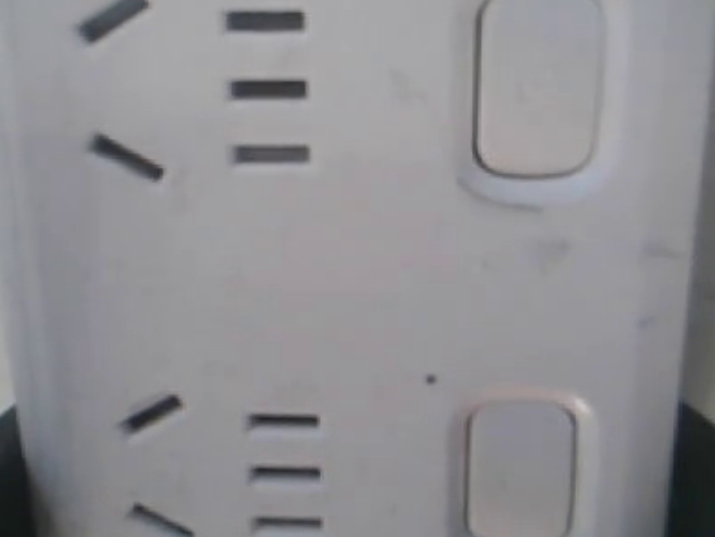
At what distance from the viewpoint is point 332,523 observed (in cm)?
8.5

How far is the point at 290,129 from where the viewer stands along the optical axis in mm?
74

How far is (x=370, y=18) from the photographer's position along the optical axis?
0.071 meters

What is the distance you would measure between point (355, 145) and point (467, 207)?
0.036 feet

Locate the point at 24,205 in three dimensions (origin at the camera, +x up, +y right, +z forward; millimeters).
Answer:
(6, -29, 77)

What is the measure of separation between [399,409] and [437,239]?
0.016 metres

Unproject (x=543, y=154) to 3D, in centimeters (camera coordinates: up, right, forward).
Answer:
(1.0, 1.6, 7.4)

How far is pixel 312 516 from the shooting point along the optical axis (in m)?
0.086

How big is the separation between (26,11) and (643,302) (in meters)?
0.058

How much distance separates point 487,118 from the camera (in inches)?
2.88

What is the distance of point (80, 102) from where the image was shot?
73mm

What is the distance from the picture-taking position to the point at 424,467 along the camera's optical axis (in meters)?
0.084

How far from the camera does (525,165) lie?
2.93 inches

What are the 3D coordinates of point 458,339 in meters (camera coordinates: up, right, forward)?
(-0.006, 0.009, 0.079)

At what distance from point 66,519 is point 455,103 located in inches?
2.21

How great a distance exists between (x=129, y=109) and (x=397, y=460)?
1.57 inches

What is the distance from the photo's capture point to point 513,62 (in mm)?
72

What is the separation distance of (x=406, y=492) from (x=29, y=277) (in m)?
0.042
